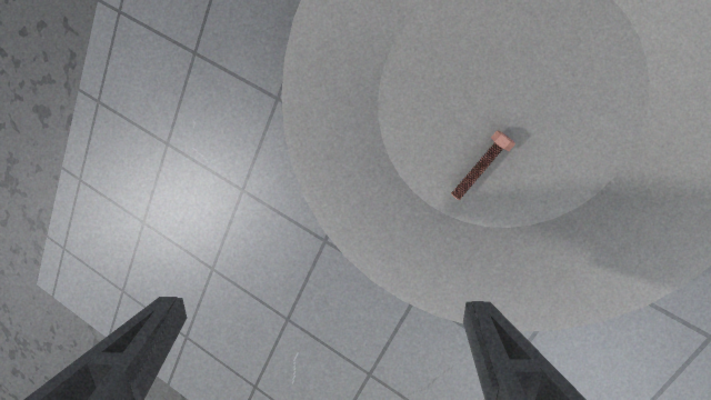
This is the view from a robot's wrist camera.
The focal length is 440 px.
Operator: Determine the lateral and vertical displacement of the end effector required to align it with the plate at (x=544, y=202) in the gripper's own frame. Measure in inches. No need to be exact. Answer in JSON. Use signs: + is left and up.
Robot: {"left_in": -3, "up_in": 1}
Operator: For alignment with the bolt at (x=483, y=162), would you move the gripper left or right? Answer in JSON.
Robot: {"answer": "right"}
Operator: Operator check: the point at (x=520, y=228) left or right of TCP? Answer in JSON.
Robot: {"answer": "right"}
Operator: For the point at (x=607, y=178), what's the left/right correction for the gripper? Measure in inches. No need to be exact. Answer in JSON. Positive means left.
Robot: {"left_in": -3}
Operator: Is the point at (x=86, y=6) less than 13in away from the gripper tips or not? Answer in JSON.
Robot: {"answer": true}
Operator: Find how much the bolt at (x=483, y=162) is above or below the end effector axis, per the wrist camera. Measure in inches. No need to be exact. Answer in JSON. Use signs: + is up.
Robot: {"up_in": 1}
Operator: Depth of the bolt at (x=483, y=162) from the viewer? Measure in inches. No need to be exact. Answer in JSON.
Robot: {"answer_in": 5}
